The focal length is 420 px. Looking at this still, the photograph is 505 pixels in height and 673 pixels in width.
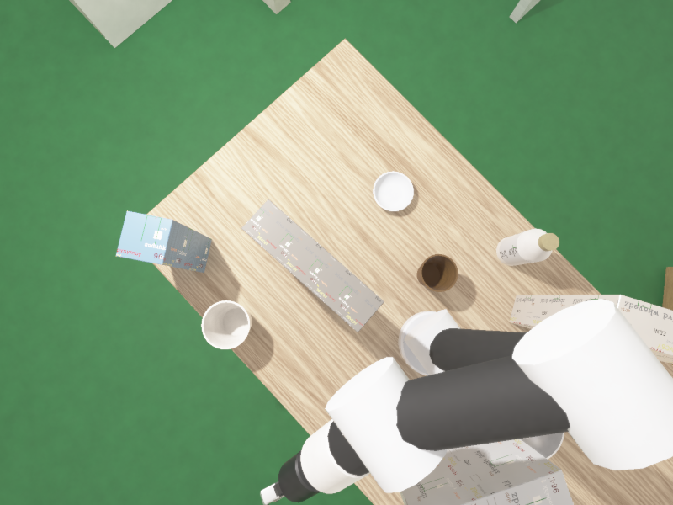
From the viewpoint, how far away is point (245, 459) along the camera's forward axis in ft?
4.685

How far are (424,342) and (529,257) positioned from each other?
251 millimetres

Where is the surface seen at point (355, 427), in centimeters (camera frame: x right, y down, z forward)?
(1.9, 17.8, 42.2)

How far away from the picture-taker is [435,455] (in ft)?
1.372

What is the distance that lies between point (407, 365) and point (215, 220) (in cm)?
48.9

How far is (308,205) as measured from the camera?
34.00 inches

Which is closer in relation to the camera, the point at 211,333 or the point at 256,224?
the point at 256,224

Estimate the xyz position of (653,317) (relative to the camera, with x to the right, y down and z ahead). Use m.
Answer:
(0.416, 0.086, 0.547)

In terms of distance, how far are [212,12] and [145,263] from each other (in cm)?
98.8

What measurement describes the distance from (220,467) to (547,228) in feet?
4.713

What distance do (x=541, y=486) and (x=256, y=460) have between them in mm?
1115

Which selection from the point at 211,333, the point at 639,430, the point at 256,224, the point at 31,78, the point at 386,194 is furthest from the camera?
the point at 31,78

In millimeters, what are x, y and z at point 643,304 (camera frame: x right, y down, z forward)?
(404, 68, 549)

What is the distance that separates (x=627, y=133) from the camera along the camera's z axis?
5.188 feet

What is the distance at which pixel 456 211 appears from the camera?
86.9 centimetres

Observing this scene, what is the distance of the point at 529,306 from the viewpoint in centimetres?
78.3

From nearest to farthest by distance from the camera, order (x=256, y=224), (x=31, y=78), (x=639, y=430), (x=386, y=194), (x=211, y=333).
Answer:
(x=639, y=430) → (x=256, y=224) → (x=211, y=333) → (x=386, y=194) → (x=31, y=78)

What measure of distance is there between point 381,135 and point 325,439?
621mm

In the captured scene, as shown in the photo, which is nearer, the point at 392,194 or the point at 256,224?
the point at 256,224

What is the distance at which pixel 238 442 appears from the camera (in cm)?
143.3

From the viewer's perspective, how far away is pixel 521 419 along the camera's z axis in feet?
1.173

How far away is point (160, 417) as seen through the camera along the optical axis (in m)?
1.436

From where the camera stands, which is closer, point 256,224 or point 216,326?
point 256,224
